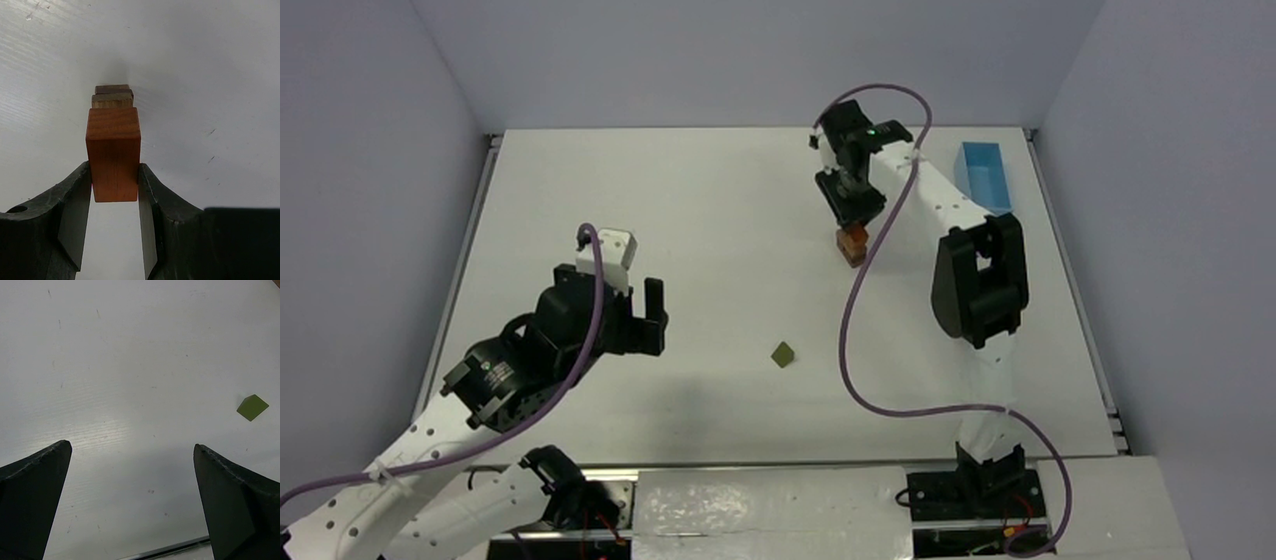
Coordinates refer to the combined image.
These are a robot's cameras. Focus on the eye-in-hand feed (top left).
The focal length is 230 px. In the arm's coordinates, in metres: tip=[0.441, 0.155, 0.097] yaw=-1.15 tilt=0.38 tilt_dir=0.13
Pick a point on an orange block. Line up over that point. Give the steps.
Orange block: pixel (113, 153)
Going straight down, the gripper lands at: (114, 167)
Gap right in the image ≈ -0.001 m
Gap up in the image ≈ 0.019 m
Image right, in the arm's axes = (cos(yaw), sin(yaw)) = (cos(-1.15), sin(-1.15)) = (0.408, -0.913)
Image up, in the arm's axes = (-sin(yaw), cos(yaw)) = (0.913, 0.408)
Move = gap right × image right + gap up × image up = -0.001 × (0.408, -0.913) + 0.019 × (0.913, 0.408) = (0.017, 0.009) m
Goal = tip + move = (0.441, 0.155) + (0.017, 0.009) = (0.458, 0.164) m
Length of the move = √(0.017² + 0.009²) = 0.019 m
Lined up before the move (within 0.02 m)? 0.019 < 0.02, so yes
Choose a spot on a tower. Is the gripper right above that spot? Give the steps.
Tower: pixel (113, 96)
Going straight down, the gripper lands at: (114, 167)
Gap right in the image ≈ 0.003 m
Gap up in the image ≈ 0.035 m
Image right, in the arm's axes = (cos(yaw), sin(yaw)) = (cos(-1.15), sin(-1.15)) = (0.408, -0.913)
Image up, in the arm's axes = (-sin(yaw), cos(yaw)) = (0.913, 0.408)
Move = gap right × image right + gap up × image up = 0.003 × (0.408, -0.913) + 0.035 × (0.913, 0.408) = (0.033, 0.012) m
Goal = tip + move = (0.441, 0.155) + (0.033, 0.012) = (0.474, 0.167) m
Length of the move = √(0.033² + 0.012²) = 0.035 m
Lined up (within 0.02 m)? 0.035 ≥ 0.02, so no
